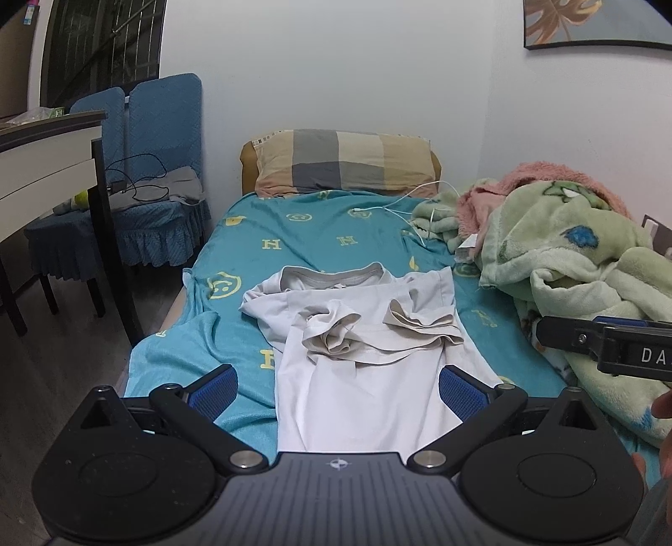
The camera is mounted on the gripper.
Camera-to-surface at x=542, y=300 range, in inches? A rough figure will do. 15 in
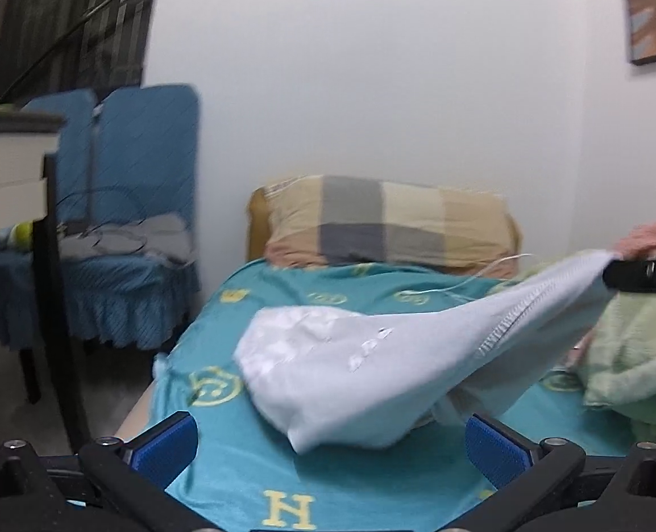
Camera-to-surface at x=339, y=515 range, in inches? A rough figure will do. 12 in
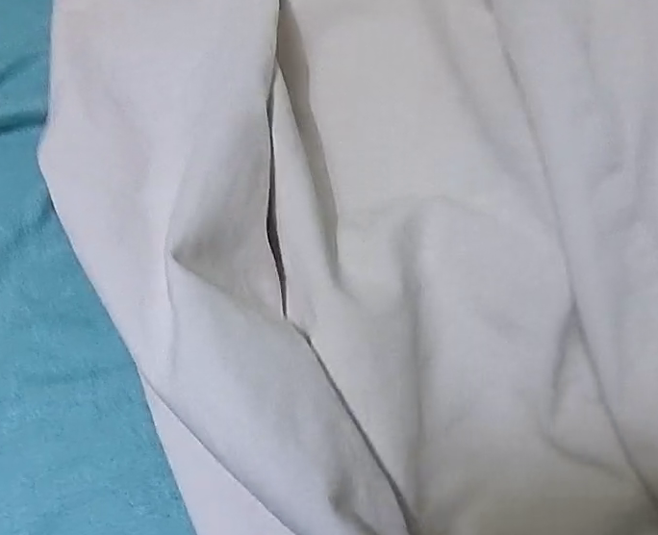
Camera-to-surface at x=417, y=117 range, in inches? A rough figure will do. 10 in
